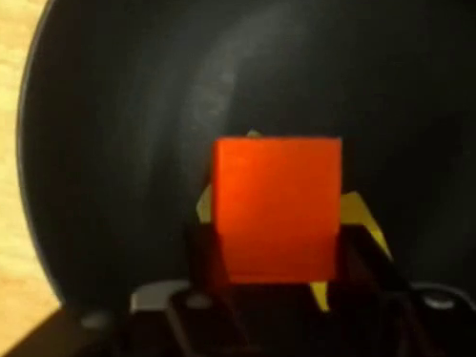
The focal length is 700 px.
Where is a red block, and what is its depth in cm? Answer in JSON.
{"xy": [278, 175], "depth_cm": 16.1}
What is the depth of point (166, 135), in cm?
23.1
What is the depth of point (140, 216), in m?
0.225
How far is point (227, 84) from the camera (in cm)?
23.2
